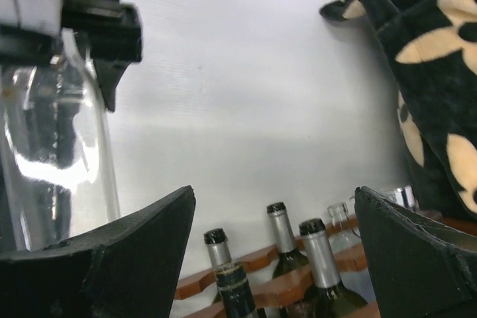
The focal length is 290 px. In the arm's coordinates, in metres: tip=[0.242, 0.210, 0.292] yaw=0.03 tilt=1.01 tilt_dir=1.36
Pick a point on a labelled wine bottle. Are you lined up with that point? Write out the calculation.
Labelled wine bottle: pixel (337, 301)
Going straight down, the gripper lands at: (204, 185)
Offset right in the picture ≈ 0.119 m
Offset up in the picture ≈ -0.122 m
Picture right, in the arm's axes = (cos(yaw), sin(yaw)) = (cos(0.03), sin(0.03)) = (1.000, 0.030)
Picture up, in the arm's axes = (-sin(yaw), cos(yaw)) = (-0.030, 1.000)
Move = offset right × picture right + offset up × picture up = 0.119 × (1.000, 0.030) + (-0.122) × (-0.030, 1.000) = (0.123, -0.118) m
Goal = tip + move = (0.242, 0.210) + (0.123, -0.118) = (0.365, 0.092) m
Length of the move = √(0.123² + (-0.118)²) = 0.170 m
Lined up (within 0.02 m)? 0.170 ≥ 0.02, so no
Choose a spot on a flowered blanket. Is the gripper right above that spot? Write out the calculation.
Flowered blanket: pixel (472, 50)
Going straight down, the gripper lands at: (204, 185)
Offset right in the picture ≈ 0.283 m
Offset up in the picture ≈ 0.162 m
Picture right, in the arm's axes = (cos(yaw), sin(yaw)) = (cos(0.03), sin(0.03)) = (1.000, 0.030)
Picture up, in the arm's axes = (-sin(yaw), cos(yaw)) = (-0.030, 1.000)
Move = offset right × picture right + offset up × picture up = 0.283 × (1.000, 0.030) + 0.162 × (-0.030, 1.000) = (0.278, 0.170) m
Goal = tip + move = (0.242, 0.210) + (0.278, 0.170) = (0.520, 0.380) m
Length of the move = √(0.278² + 0.170²) = 0.326 m
Lined up (within 0.02 m)? 0.326 ≥ 0.02, so no
